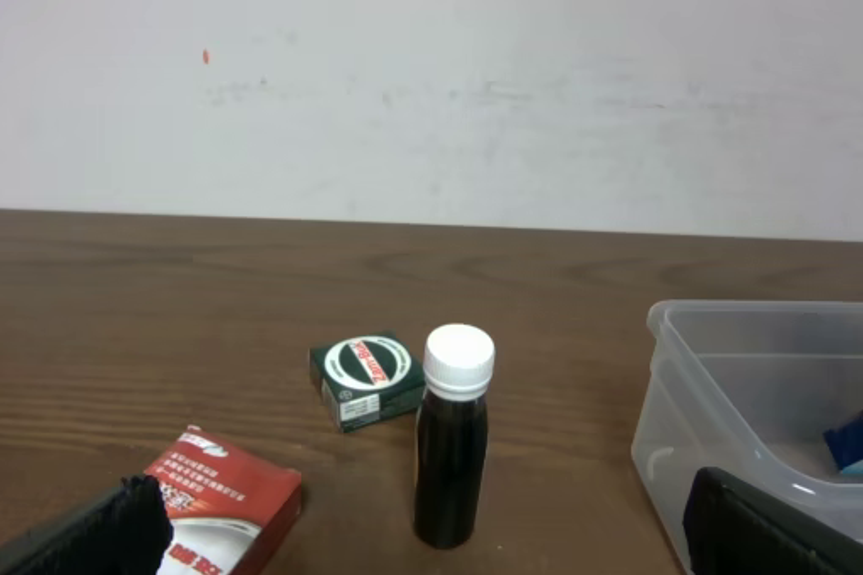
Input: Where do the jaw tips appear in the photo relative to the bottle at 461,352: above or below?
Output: In the photo, the jaw tips are below the bottle at 461,352.
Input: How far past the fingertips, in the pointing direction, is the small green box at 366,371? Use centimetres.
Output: Projected onto the approach axis, the distance from the fingertips to the small green box at 366,371 comes to 22.6cm.
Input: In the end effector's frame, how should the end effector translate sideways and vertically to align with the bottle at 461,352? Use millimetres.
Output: In the gripper frame, pointing the fingers straight at the bottle at 461,352 calls for a shift of 20mm to the right and 46mm down.
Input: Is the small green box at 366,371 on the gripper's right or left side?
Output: From the hand's current position, the small green box at 366,371 is to the left.
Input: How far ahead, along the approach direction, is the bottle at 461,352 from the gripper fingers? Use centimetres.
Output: Projected onto the approach axis, the distance from the fingertips to the bottle at 461,352 comes to 12.6cm.
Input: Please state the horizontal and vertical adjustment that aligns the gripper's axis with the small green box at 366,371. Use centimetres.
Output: Aligning the claw with the small green box at 366,371 in gripper coordinates takes 3.0cm to the left and 12.0cm down.
